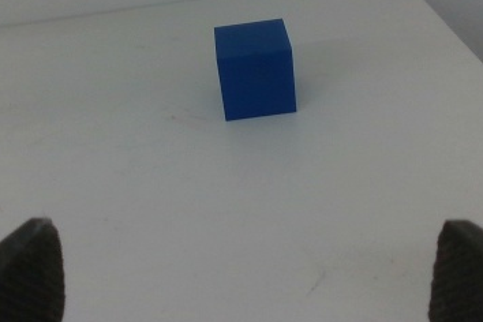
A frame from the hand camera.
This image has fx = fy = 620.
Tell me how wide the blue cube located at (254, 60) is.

2.0 inches

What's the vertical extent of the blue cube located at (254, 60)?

2.1 inches

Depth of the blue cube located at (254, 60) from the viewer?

16.1 inches

